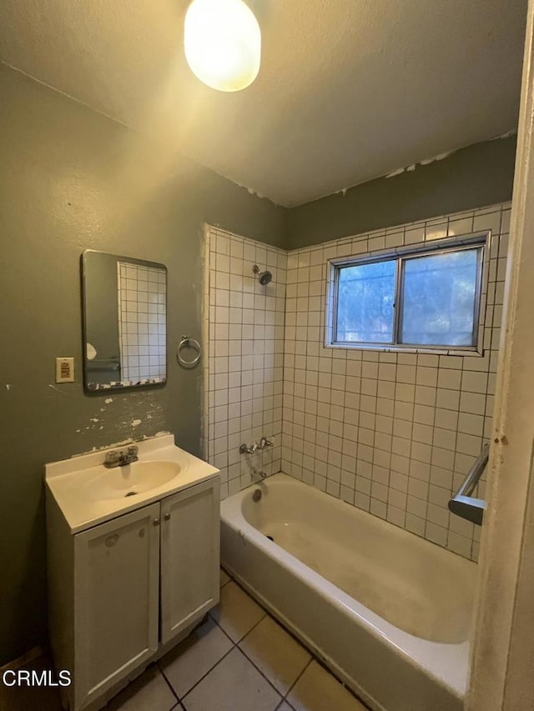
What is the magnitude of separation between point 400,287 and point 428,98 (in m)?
0.88

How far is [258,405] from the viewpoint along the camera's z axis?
2135 mm

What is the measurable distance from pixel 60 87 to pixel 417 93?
57.1 inches

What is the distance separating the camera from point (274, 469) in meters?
2.31

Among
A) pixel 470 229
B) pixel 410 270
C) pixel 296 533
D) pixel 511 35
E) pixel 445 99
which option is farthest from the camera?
pixel 296 533

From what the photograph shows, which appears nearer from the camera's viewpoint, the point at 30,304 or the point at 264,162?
the point at 30,304

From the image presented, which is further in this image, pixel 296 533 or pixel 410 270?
pixel 296 533

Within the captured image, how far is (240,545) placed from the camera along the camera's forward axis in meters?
1.63

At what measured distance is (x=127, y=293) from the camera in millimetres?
1430

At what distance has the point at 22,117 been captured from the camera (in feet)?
3.67

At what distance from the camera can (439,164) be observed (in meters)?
1.52

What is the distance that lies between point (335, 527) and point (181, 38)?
2.57 meters

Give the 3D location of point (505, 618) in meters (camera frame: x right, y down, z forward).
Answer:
(0.30, 0.33, 0.36)

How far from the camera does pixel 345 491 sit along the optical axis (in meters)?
1.97

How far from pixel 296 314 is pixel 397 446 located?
1.13 metres

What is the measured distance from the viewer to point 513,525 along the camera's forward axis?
345 millimetres

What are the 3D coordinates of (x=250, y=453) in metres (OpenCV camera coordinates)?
(-0.12, 0.72, 2.10)

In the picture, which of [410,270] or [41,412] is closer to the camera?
[41,412]

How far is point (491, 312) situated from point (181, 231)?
5.44 ft

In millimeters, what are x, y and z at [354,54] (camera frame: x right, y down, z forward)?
(305, -1055, 1006)

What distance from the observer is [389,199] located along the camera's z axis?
170cm

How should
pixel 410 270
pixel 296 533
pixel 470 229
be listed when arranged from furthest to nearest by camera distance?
pixel 296 533 → pixel 410 270 → pixel 470 229

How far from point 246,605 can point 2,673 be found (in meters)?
1.04
